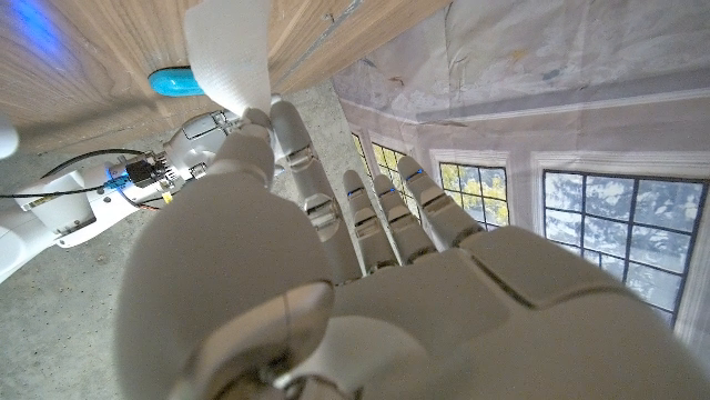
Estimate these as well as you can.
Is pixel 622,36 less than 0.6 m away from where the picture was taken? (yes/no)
Yes
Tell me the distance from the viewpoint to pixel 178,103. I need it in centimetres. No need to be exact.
48 cm
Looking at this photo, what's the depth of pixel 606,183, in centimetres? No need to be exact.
37 cm
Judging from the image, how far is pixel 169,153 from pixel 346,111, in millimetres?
628 mm
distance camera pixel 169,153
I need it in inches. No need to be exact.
15 in
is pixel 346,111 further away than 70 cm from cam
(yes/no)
Yes
